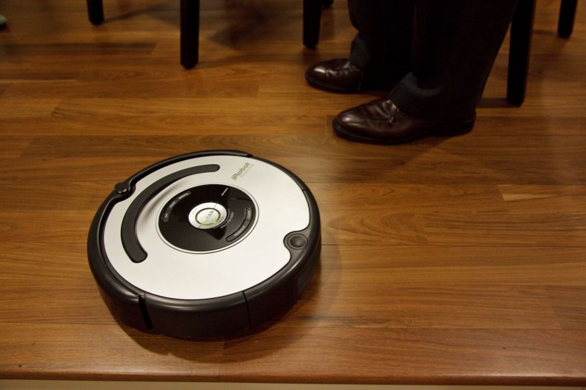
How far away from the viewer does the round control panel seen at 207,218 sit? Approximately 95.7 cm.
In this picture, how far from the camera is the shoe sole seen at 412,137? Approximately 129.0 cm.
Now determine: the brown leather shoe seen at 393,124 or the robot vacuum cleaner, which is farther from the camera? The brown leather shoe.
